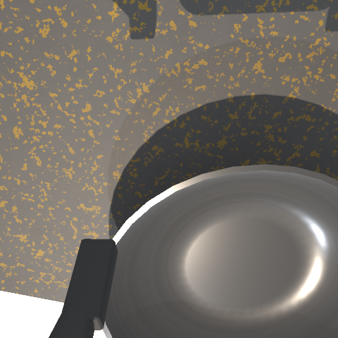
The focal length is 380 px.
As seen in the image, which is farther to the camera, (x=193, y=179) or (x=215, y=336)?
(x=215, y=336)

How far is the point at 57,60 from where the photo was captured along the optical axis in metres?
0.18

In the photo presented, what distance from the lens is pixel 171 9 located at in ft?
0.55

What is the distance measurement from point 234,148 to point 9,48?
0.12 m

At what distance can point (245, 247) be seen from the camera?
0.22m

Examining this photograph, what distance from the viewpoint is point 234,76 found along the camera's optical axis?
0.593 feet

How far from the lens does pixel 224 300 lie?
23.6cm

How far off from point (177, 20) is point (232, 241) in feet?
0.40

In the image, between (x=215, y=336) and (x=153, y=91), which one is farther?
(x=215, y=336)

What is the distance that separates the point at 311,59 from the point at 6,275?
209 millimetres

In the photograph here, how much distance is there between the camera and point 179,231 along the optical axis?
0.21m

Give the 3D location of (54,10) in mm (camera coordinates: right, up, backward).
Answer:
(-50, 69, -171)

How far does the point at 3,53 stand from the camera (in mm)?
179

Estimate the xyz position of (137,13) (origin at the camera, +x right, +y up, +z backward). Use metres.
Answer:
(-0.014, 0.069, -0.170)

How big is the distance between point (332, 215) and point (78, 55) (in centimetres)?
15.1

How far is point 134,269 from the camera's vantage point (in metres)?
0.21

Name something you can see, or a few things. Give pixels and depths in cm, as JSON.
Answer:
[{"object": "bowl", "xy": [245, 258], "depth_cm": 22.2}]
